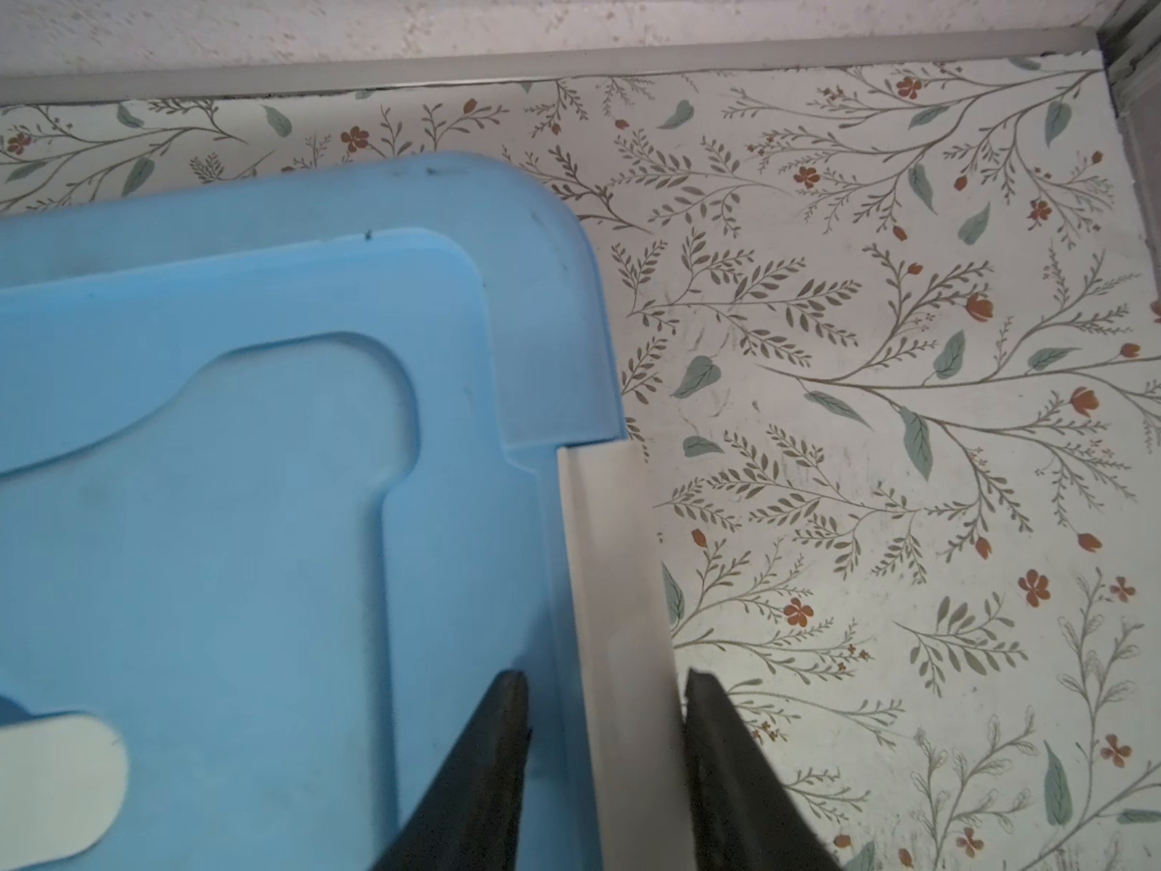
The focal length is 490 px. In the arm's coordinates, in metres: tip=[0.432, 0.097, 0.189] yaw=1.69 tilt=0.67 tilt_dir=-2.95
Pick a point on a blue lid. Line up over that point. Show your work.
Blue lid: pixel (255, 394)
Spot straight below the gripper: (600, 701)
Error right in the picture ≈ -0.082 m
Error up in the picture ≈ 0.060 m
Picture right, in the arm's axes = (cos(yaw), sin(yaw)) = (cos(1.69), sin(1.69)) = (-0.119, 0.993)
Picture up, in the arm's axes = (-sin(yaw), cos(yaw)) = (-0.993, -0.119)
Move = error right × picture right + error up × picture up = -0.082 × (-0.119, 0.993) + 0.060 × (-0.993, -0.119) = (-0.050, -0.089) m
New position = tip + move = (0.432, 0.097) + (-0.050, -0.089) = (0.382, 0.008) m
Distance to move = √((-0.050)² + (-0.089)²) = 0.102 m
Lined up already (within 0.02 m)? 0.102 ≥ 0.02, so no
